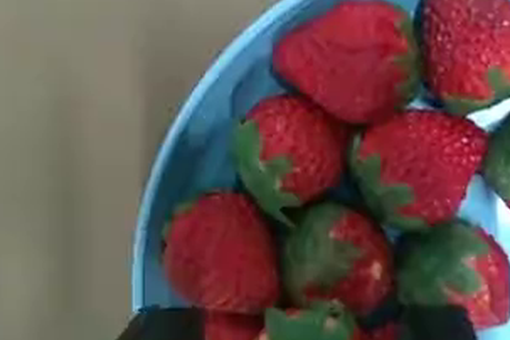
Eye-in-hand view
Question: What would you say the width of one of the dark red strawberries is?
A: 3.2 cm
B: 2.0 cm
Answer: A

